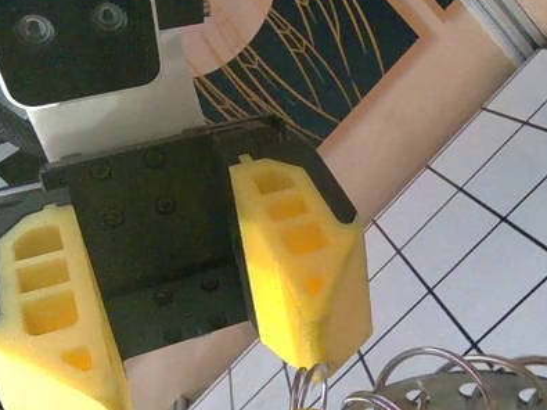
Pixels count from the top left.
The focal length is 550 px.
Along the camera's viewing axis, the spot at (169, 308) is 17.9 centimeters out.
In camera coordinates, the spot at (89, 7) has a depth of 14.1 centimeters.
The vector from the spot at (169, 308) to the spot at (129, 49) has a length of 8.1 centimeters.
